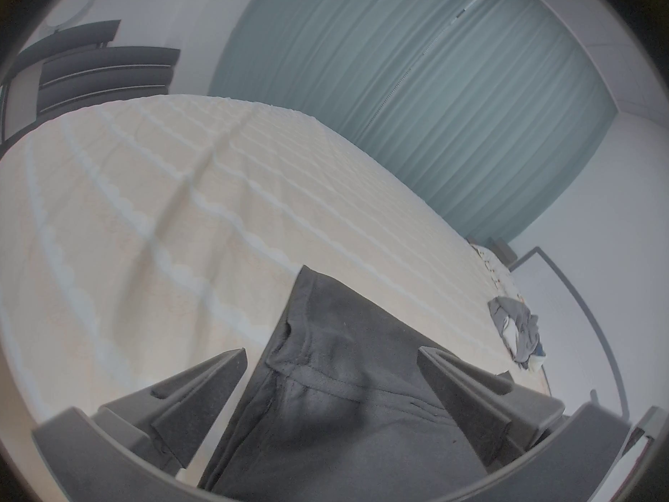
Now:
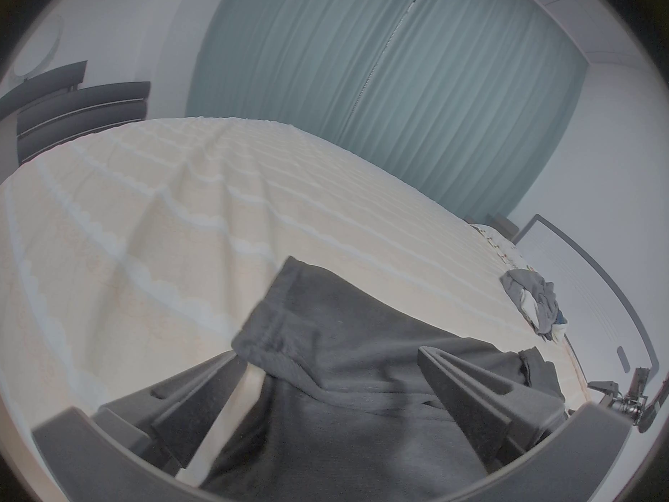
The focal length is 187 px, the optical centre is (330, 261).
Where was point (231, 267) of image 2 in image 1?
[252, 262]
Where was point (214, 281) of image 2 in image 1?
[237, 273]
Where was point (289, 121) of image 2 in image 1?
[312, 112]
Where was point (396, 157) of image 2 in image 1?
[410, 166]
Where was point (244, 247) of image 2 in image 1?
[264, 244]
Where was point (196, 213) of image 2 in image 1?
[222, 206]
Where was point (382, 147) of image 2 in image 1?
[398, 154]
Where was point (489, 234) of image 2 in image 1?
[488, 257]
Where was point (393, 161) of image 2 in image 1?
[407, 170]
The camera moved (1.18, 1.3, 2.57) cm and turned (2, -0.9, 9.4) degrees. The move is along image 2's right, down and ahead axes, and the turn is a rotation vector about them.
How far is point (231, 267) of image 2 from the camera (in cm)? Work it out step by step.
Same point in image 1: (252, 262)
Lens distortion: too large to triangulate
Depth by eye ≈ 14.0 cm
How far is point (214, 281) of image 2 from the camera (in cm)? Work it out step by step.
Same point in image 1: (237, 273)
Lens distortion: too large to triangulate
Depth by eye ≈ 12.5 cm
